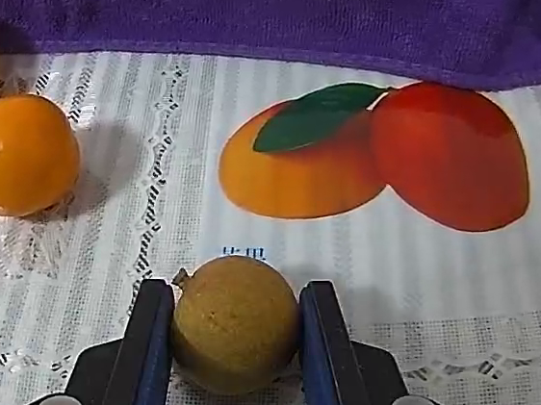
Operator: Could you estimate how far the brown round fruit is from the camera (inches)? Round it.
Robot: About 4 inches from the camera.
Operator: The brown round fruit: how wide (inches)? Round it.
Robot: 1 inch, roughly.
